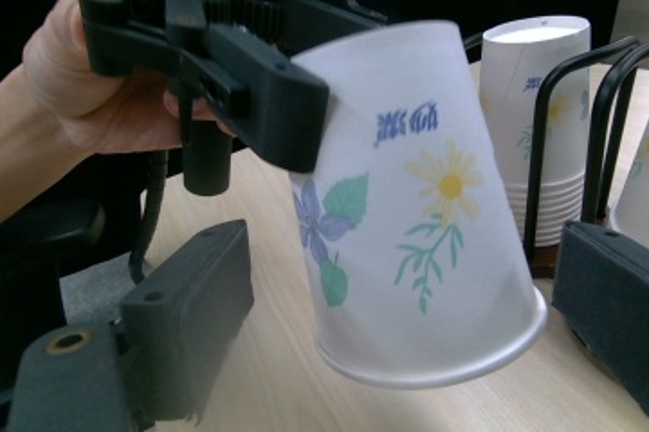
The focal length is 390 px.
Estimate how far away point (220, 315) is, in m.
0.092
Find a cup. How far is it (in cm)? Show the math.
Pixel: (429, 305)
Edge pixels: (340, 39), (449, 382)
Span in pixels = √((449 − 340)² + (382 − 39)²) = 360 px
Actual span ≈ 7.7 cm
Depth = focal length × actual span ÷ span in pixels = 390 × 7.7 ÷ 360 = 8.3 cm
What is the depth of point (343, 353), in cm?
10.7
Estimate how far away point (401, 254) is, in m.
0.080
